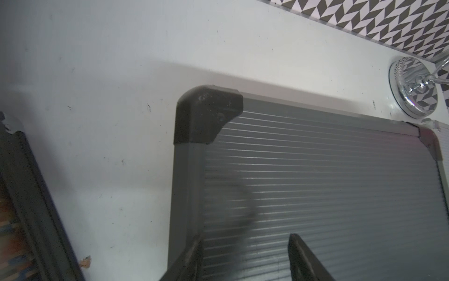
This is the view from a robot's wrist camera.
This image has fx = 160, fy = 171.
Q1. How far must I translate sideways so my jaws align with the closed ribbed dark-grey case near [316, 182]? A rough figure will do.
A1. 0.07 metres right.

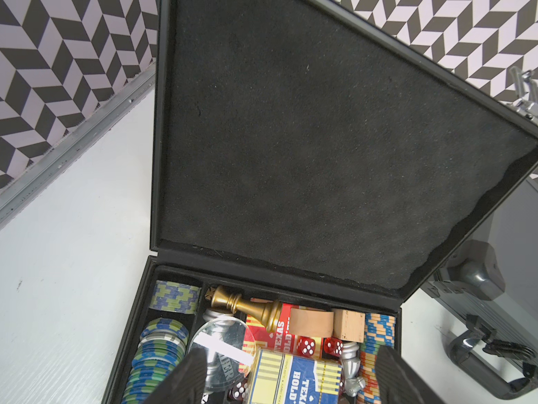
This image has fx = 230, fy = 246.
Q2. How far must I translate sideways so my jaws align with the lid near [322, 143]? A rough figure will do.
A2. 0.04 metres right.

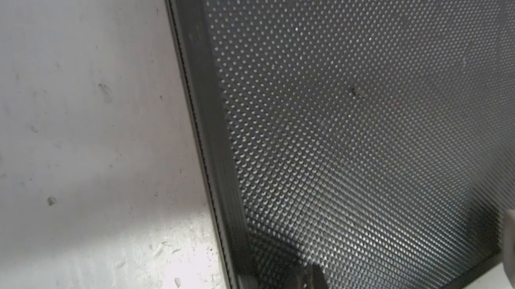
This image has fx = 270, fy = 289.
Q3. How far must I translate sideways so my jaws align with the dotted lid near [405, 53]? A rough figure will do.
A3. 0.06 metres right.

